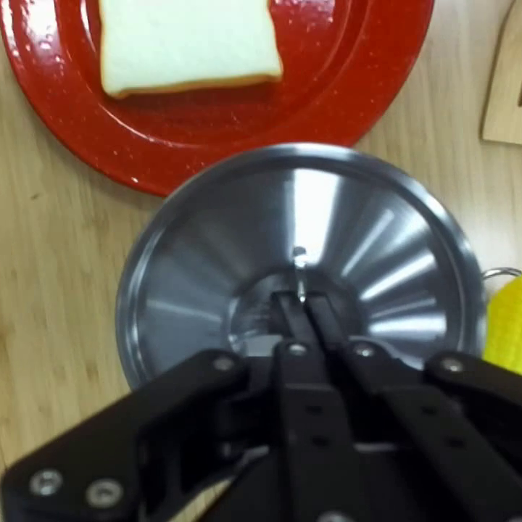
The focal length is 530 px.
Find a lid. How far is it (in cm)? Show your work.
Pixel: (200, 261)
Endpoints: (123, 273), (470, 247)
Size in the image = √((470 − 123)² + (273 − 247)²) = 348 px
Physical size ≈ 11.1 cm
Distance = focal length × physical size / size in the image = 530 × 11.1 / 348 = 16.9 cm
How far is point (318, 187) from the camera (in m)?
0.171
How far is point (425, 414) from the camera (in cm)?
9.6
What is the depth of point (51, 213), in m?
0.365
